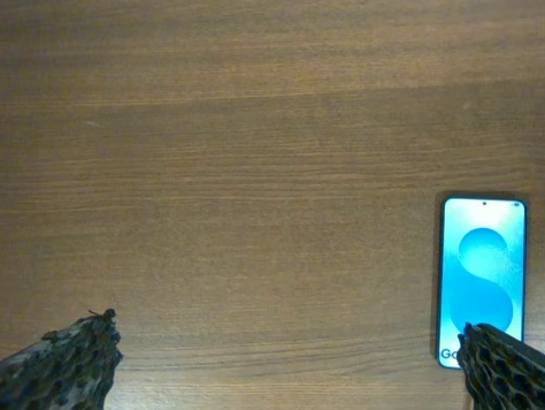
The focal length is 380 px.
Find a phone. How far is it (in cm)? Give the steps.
Pixel: (483, 222)
Edge pixels: (439, 281), (523, 284)
Apparent size = √((523 - 439)² + (284 - 281)²) = 84 px
Real size ≈ 7.5 cm
Depth = focal length · real size / apparent size = 380 · 7.5 / 84 = 33.9 cm
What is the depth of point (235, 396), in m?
0.361
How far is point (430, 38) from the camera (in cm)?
36.8
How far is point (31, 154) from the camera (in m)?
0.391
